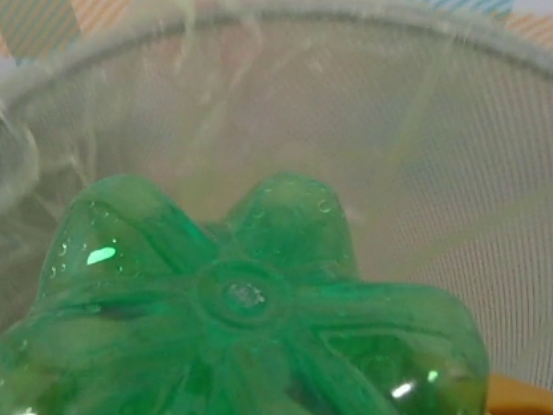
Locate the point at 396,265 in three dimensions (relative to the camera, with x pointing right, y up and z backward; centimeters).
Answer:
(6.6, -3.2, -30.2)

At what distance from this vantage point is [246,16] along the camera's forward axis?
0.673 feet

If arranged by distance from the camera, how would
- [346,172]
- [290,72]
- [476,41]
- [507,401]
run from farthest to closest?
[346,172]
[290,72]
[476,41]
[507,401]

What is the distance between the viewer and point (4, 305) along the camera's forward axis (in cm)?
20.4

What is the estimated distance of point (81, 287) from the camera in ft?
0.20

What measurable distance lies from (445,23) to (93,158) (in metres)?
0.15

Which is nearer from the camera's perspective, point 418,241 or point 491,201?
point 491,201

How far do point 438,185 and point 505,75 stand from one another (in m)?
0.06

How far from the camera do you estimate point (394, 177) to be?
10.18 inches

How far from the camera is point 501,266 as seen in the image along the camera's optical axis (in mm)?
245

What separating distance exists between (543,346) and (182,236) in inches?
8.33

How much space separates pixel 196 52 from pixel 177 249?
158 mm

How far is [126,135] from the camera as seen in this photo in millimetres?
219

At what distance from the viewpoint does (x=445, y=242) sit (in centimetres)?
26.8

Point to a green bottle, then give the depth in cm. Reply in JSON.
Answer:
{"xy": [239, 362], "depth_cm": 5.6}

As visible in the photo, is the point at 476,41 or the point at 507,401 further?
the point at 476,41

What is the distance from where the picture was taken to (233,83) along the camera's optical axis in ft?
0.72

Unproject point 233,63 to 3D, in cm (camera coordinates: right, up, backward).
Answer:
(-1.8, 6.0, -21.4)
